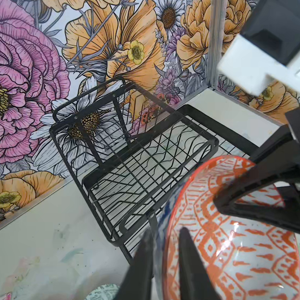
Q: in the end effector's frame, how should the end effector translate to align with the orange-white bowl located at (x=236, y=254)? I need it in cm. Reply in plain English. 6.1 centimeters to the right and 6.6 centimeters down should do it.
How much more forward travel do the fingers need to be level with the orange-white bowl located at (x=236, y=254)? I need it in cm. Reply in plain English. Roughly 3.4 centimeters.
